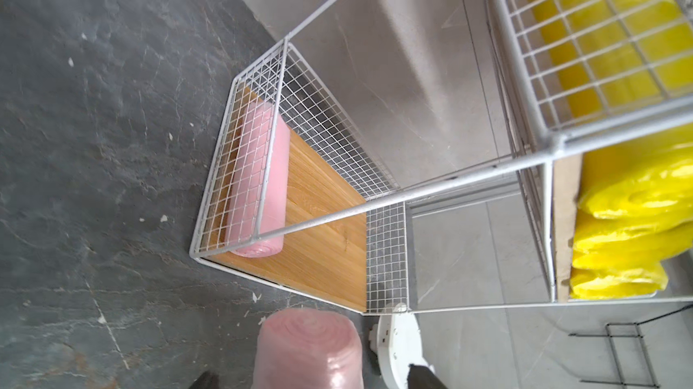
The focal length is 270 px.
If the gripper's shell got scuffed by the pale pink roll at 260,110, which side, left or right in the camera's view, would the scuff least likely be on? right
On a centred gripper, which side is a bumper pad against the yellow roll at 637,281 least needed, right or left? left
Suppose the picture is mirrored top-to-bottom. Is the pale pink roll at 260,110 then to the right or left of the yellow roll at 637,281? left
